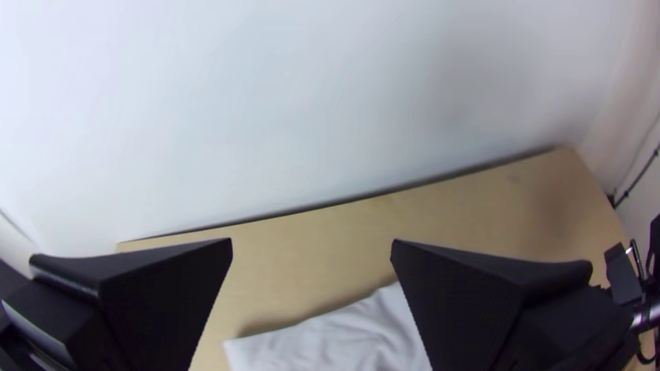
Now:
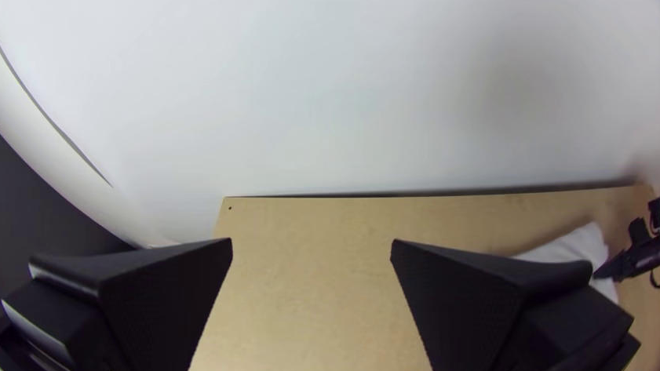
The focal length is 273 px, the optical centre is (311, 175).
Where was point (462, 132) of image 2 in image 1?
[283, 146]
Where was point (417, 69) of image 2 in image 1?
[206, 100]
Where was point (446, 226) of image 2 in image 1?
[298, 240]
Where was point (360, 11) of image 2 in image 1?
[140, 64]
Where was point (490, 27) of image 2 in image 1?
[263, 36]
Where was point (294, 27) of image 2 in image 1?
[100, 91]
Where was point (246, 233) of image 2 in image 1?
hidden
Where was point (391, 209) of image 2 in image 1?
[243, 233]
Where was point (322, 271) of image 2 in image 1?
hidden
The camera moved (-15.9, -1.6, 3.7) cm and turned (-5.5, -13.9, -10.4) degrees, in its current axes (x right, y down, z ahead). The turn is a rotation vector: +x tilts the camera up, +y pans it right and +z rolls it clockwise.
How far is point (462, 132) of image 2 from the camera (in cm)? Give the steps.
Match in image 1: (283, 146)
Lens distortion: too large to triangulate
Depth ≈ 36.0 cm
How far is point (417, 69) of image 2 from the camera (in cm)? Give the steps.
Match in image 1: (206, 100)
Lens distortion: too large to triangulate
Depth ≈ 28.9 cm
